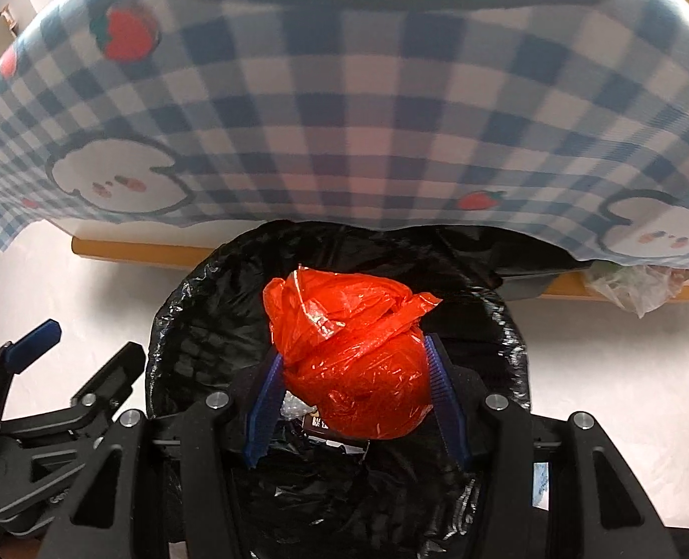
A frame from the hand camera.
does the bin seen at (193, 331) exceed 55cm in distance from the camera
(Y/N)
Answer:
N
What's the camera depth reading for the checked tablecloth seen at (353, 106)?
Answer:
8.3cm
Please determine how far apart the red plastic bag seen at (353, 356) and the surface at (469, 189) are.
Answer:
8.5cm
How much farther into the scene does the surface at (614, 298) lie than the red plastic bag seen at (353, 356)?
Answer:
14.6cm
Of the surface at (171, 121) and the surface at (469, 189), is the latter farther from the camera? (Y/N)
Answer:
Y
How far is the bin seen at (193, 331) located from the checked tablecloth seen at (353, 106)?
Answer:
21.6cm
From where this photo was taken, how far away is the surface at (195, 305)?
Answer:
22.0cm
